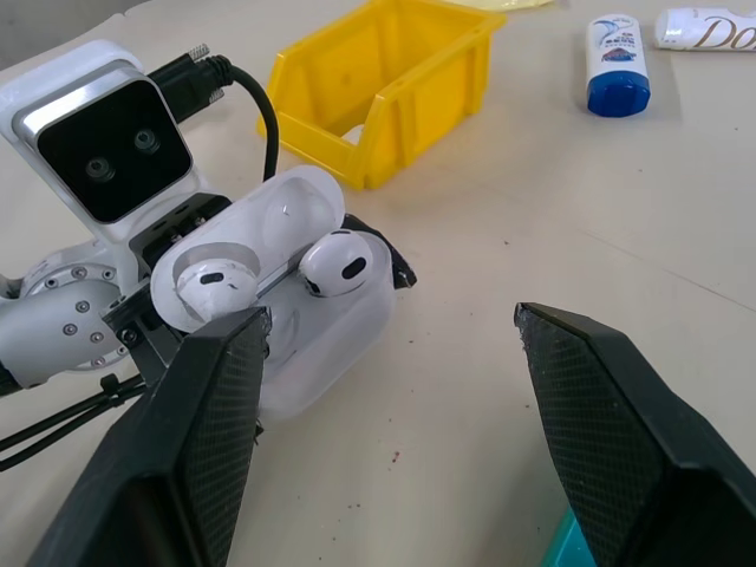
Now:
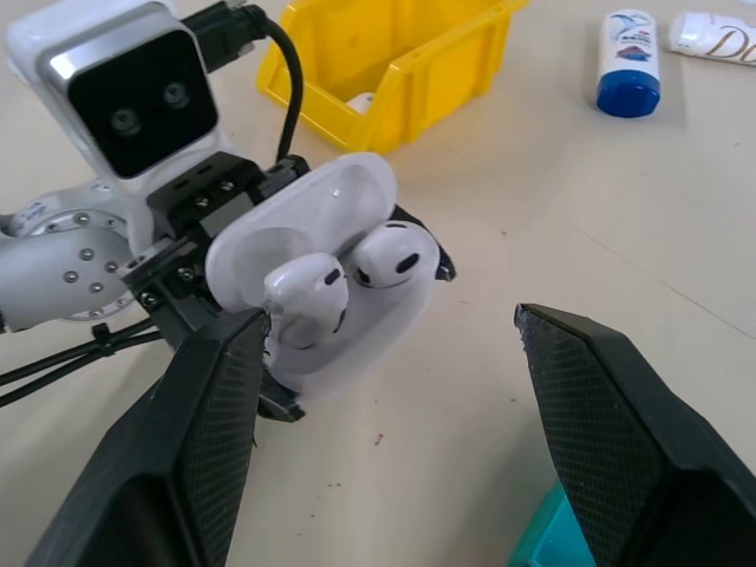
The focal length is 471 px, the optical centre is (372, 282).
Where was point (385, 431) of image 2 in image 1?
[401, 449]
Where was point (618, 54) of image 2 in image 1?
[603, 58]
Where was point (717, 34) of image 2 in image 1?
[702, 26]
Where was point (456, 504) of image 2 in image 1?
[476, 522]
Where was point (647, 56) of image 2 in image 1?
[633, 55]
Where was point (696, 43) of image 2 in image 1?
[682, 37]
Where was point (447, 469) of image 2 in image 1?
[464, 485]
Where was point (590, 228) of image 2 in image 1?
[593, 229]
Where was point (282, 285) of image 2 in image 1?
moved
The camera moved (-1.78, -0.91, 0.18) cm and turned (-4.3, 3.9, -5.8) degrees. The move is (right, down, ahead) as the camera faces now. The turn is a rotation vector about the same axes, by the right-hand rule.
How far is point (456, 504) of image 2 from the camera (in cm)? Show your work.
Match in image 1: (476, 522)
Lens distortion: small
Without the rotation = (476, 522) rotated by (4.3, -3.9, 5.8) degrees = (418, 484)
Parallax in x = 418 - 456 = -38 px
Pixels from centre = 418 - 372 = 46 px
Depth = (focal length * move right - pixels from centre * move ahead) / parallax = (471 * (-1.78) - 46 * 0.18) / (-38) = (-838.38 - 8.28) / (-38) = -846.66 / (-38) = 22.3 cm
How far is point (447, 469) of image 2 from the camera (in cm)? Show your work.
Match in image 1: (464, 485)
Lens distortion: small
Without the rotation = (464, 485) rotated by (4.3, -3.9, 5.8) degrees = (411, 449)
Parallax in x = 411 - 447 = -36 px
Pixels from centre = 411 - 372 = 39 px
Depth = (focal length * move right - pixels from centre * move ahead) / parallax = (471 * (-1.78) - 39 * 0.18) / (-36) = (-838.38 - 7.02) / (-36) = -845.4 / (-36) = 23.5 cm
